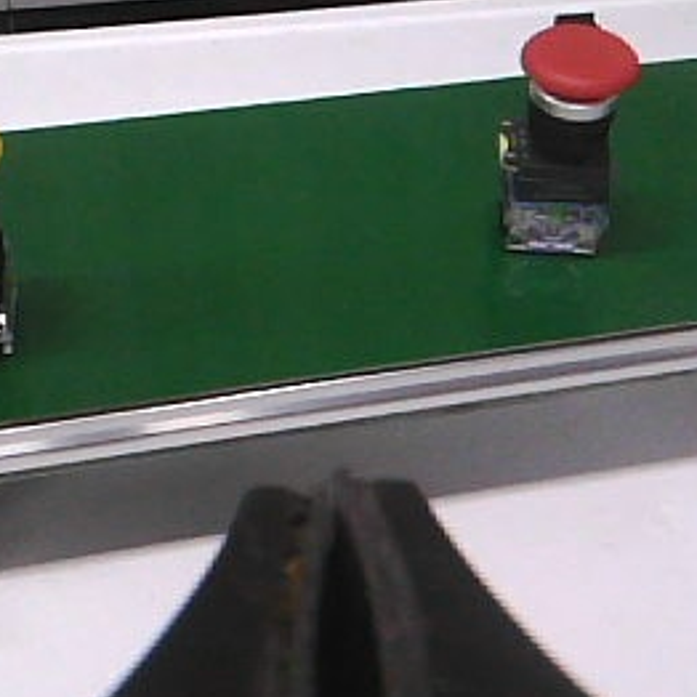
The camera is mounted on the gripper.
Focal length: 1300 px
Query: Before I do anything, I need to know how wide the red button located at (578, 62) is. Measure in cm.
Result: approximately 3.8 centimetres
